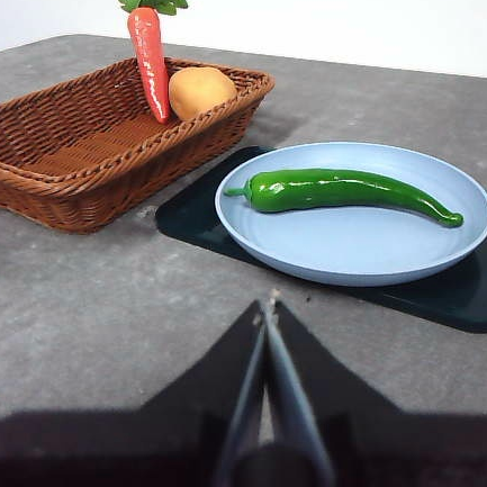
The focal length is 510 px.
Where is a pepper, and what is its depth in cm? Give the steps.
Pixel: (346, 191)
Edge pixels: (243, 186), (437, 200)
Size in the image = √((437 − 243)² + (200 − 186)²) = 195 px
Physical size ≈ 14.5 cm
Depth = focal length × physical size / size in the image = 510 × 14.5 / 195 = 37.9 cm
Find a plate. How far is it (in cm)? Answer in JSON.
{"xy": [346, 244], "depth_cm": 36.2}
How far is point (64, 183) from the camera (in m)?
0.33
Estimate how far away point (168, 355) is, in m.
0.28
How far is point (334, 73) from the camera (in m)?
0.73
